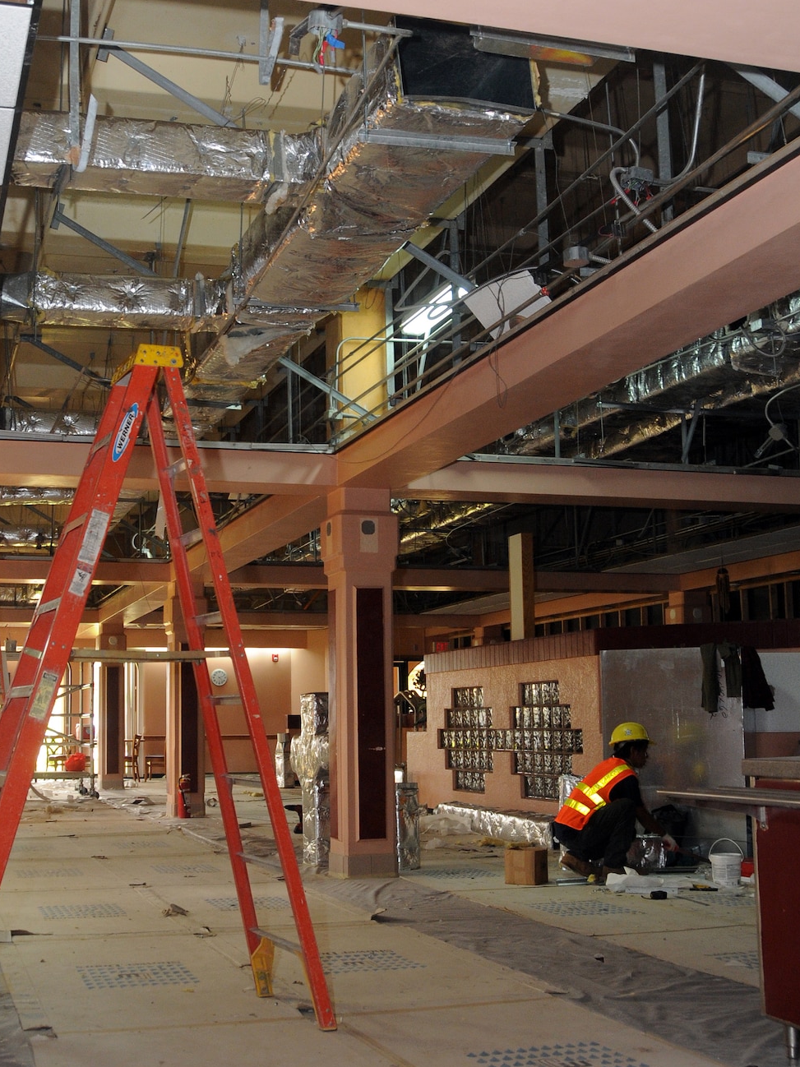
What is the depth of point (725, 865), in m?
8.34
